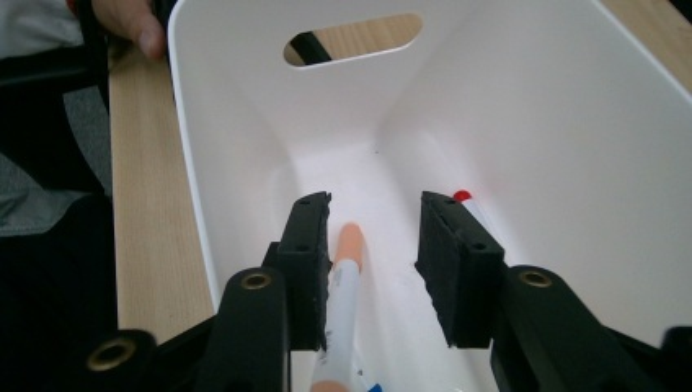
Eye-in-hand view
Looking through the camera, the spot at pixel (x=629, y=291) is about 177 mm away.
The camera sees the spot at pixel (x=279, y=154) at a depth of 254 mm.
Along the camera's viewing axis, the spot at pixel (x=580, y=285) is 206 mm out.
